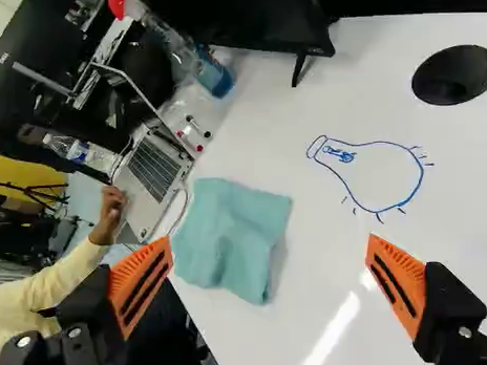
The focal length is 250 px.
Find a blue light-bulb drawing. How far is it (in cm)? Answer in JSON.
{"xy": [377, 176], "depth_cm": 32.7}
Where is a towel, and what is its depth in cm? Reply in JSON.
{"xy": [228, 233], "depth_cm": 39.6}
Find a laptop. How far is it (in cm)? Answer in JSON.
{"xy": [152, 167], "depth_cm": 66.9}
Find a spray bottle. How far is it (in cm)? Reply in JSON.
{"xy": [204, 67], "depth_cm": 55.6}
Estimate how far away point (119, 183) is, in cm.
75.6
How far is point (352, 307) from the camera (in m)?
0.291
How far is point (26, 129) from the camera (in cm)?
107.8
